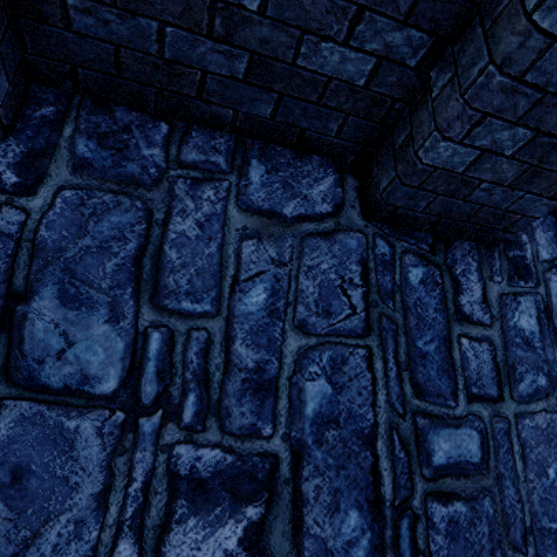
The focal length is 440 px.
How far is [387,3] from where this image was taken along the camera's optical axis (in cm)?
175

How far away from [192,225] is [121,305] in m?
0.51

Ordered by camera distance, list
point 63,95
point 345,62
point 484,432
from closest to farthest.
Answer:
point 345,62 < point 484,432 < point 63,95

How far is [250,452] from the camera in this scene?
1890 millimetres

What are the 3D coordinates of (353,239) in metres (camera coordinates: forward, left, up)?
(2.46, -0.44, 0.22)

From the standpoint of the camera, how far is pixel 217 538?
1.74m

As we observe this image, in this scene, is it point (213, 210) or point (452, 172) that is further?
point (213, 210)

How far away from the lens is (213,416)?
6.27ft

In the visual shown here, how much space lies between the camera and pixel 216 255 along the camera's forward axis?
7.24 ft

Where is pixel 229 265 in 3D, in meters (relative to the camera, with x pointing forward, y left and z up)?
(2.21, 0.22, 0.06)

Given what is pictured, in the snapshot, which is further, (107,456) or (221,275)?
(221,275)

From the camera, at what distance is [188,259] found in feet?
7.10

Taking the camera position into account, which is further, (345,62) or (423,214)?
(423,214)

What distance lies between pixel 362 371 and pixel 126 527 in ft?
3.81

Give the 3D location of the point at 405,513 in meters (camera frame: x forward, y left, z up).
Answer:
(1.94, -0.59, -1.07)

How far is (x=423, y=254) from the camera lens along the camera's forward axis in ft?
8.39

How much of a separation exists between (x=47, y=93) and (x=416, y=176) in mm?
1851

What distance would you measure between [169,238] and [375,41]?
1304 mm

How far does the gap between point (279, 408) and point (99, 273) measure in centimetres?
98

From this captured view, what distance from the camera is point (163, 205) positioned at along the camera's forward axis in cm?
224

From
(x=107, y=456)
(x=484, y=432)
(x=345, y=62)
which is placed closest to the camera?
(x=107, y=456)

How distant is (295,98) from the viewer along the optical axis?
225cm

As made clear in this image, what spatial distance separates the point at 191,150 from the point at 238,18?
0.73 m
